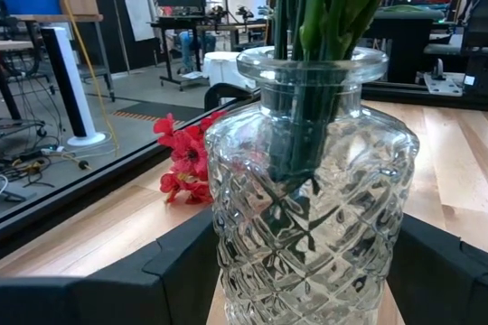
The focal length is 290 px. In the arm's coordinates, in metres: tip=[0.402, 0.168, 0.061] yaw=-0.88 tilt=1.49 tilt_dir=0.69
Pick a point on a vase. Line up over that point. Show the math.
Vase: at (311, 167)
Going straight down, the gripper lands: below the picture
Offset right in the picture ≈ -0.001 m
Offset up in the picture ≈ -0.037 m, after correcting for the viewing angle (in raw pixels, the point is above the landing spot)
Picture right, in the arm's axes = (cos(yaw), sin(yaw)) = (cos(-0.88), sin(-0.88)) = (0.637, -0.771)
Picture up, in the arm's axes = (-sin(yaw), cos(yaw)) = (0.771, 0.637)
Move = offset right × picture right + offset up × picture up = -0.001 × (0.637, -0.771) + (-0.037) × (0.771, 0.637) = (-0.029, -0.023) m
New position = tip + move = (0.402, 0.168) + (-0.029, -0.023) = (0.373, 0.145) m
Length of the move = √((-0.029)² + (-0.023)²) = 0.037 m
Already lined up (within 0.02 m)? 0.037 ≥ 0.02, so no
